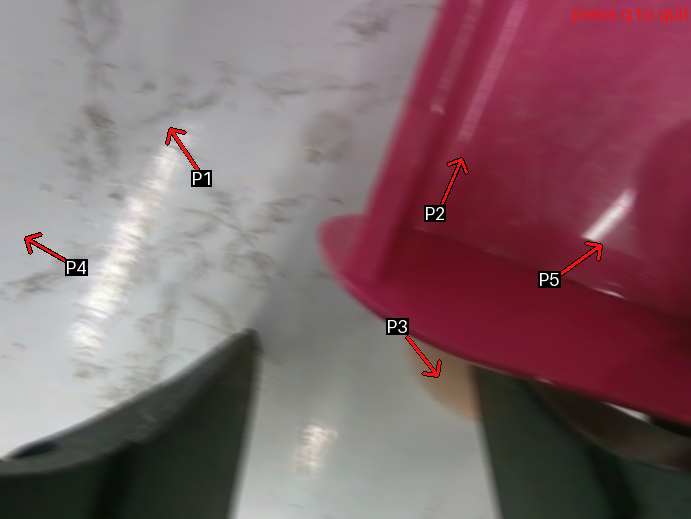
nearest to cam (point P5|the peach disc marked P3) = point P5
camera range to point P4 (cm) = 15
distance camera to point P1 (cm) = 14
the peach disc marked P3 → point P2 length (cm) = 7
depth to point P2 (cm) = 10
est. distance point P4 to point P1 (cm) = 5
